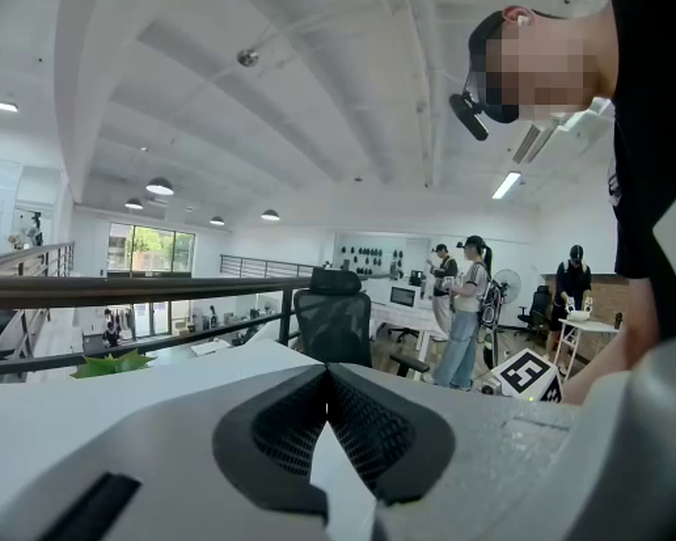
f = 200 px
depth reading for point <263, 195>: 6.17 meters.
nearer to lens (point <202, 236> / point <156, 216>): Point <156, 216>.
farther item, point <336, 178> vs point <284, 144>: Point <336, 178>.
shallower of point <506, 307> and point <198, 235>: Point <506, 307>.
